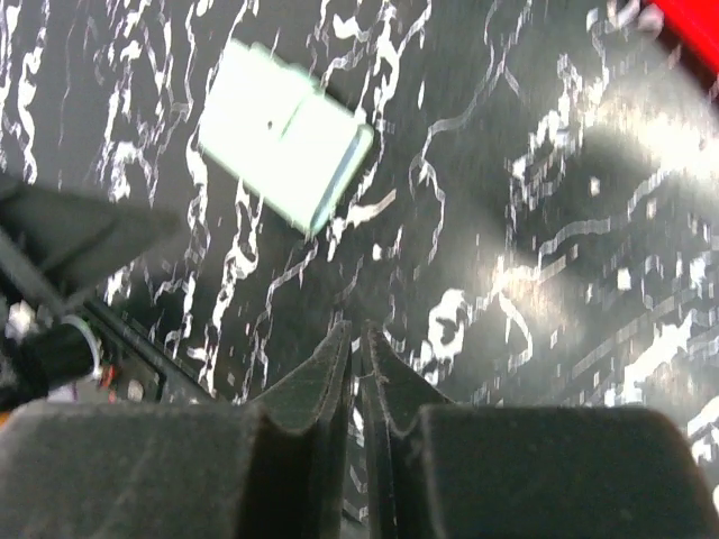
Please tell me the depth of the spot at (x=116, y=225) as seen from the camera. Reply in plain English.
It's 9.8 inches away.
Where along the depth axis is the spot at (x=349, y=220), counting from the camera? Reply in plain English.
Looks like 11.1 inches.
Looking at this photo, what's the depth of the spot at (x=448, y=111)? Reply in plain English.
It's roughly 9.4 inches from the lens.
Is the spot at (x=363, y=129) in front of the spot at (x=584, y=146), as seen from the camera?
No.
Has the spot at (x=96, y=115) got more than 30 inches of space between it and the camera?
No.
